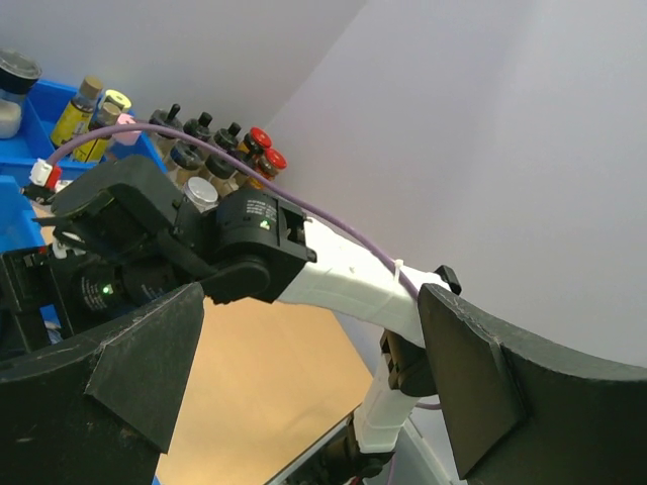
(1) How far is the surface at (187, 440) from where the picture was taken?
Solution: approx. 21.4 inches
(2) Range to the surface at (306, 439)?
Solution: approx. 26.8 inches
(3) Could you check if the surface at (182, 330) is closer to the camera than 9 inches? (Y/N)
Solution: Y
(4) Which is the more faraway one, the surface at (329, 195) or the surface at (273, 434)?
Solution: the surface at (329, 195)
(5) How far back from the lens is the surface at (631, 234)?
Solution: approx. 26.0 inches
(6) Report the depth value at the surface at (528, 380).
Solution: approx. 2.9 inches
(7) How long would a straight line from the surface at (187, 440) to the surface at (528, 380) be?
Solution: approx. 22.7 inches
